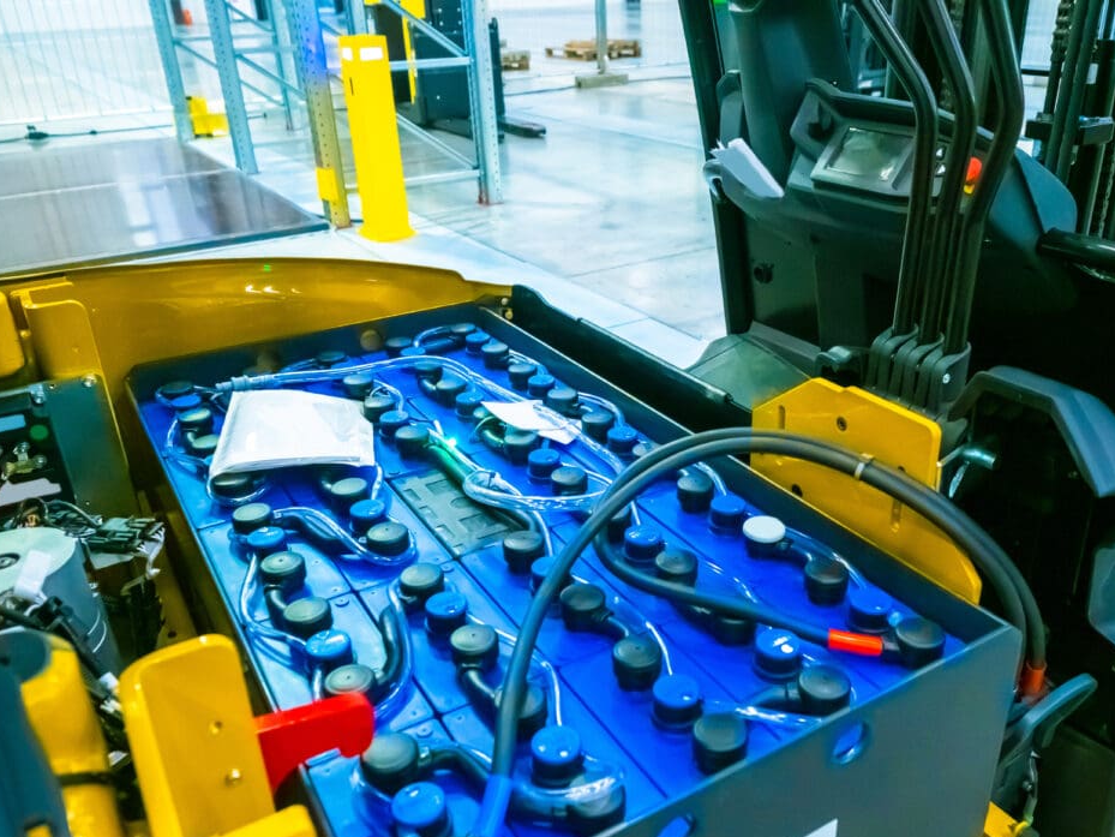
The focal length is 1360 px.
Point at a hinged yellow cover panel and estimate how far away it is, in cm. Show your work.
Pixel: (862, 500)
Edge pixels: (790, 390), (979, 593)
Size in the image = √((979 − 790)² + (593 − 390)²) = 277 px
Real size ≈ 34.7 cm
Depth = focal length × real size ÷ size in the image = 1360 × 34.7 ÷ 277 = 170.4 cm
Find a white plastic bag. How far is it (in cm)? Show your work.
Pixel: (292, 432)
Edge pixels: (221, 435), (373, 429)
Size in the image = √((373 − 221)² + (435 − 429)²) = 152 px
Real size ≈ 22.5 cm
Depth = focal length × real size ÷ size in the image = 1360 × 22.5 ÷ 152 = 201.3 cm
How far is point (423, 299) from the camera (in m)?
2.507
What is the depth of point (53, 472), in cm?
202.6
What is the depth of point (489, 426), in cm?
211.8
